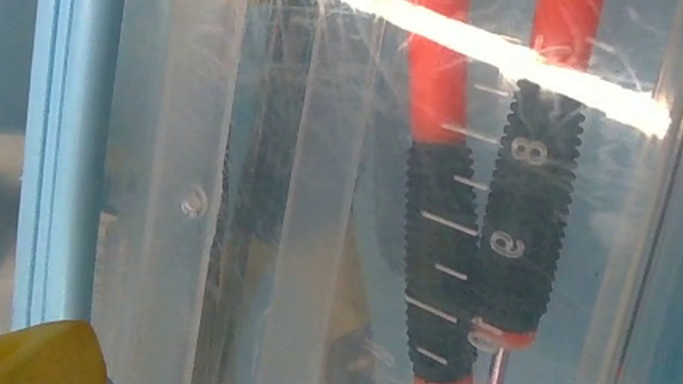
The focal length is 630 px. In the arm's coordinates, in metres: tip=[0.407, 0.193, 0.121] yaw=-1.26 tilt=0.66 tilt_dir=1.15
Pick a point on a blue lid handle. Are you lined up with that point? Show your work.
Blue lid handle: pixel (82, 44)
Spot straight below the gripper: (498, 286)
Offset right in the picture: about -0.036 m
Offset up in the picture: about 0.046 m
Picture right, in the arm's axes = (cos(yaw), sin(yaw)) = (cos(-1.26), sin(-1.26)) = (0.306, -0.952)
Picture up, in the arm's axes = (-sin(yaw), cos(yaw)) = (0.952, 0.306)
Move = offset right * picture right + offset up * picture up = -0.036 * (0.306, -0.952) + 0.046 * (0.952, 0.306) = (0.033, 0.048) m
Target = tip + move = (0.407, 0.193) + (0.033, 0.048) = (0.440, 0.241) m
Distance to move = sqrt(0.033^2 + 0.048^2) = 0.058 m
Lined up (within 0.02 m)? 0.058 >= 0.02, so no
